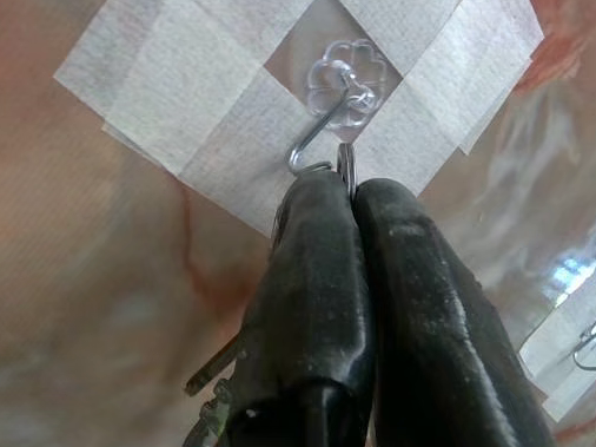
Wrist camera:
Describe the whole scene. Two black gripper fingers reach up from the bottom of the photo towards a bent metal wire hook on a clear, flower-shaped base. Strips of white tape surround the base on a shiny brownish surface. Part of another piece of metal wire and more white tape can be seen at the right edge.
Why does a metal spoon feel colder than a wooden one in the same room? Metal conducts heat away from your hand faster than wood does, so it feels colder even at the same temperature.
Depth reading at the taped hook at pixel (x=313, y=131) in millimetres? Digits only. 125
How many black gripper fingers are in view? Two fingers
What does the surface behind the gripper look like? It is a shiny, brownish surface that looks covered in clear plastic, with pieces of white tape stuck on it.
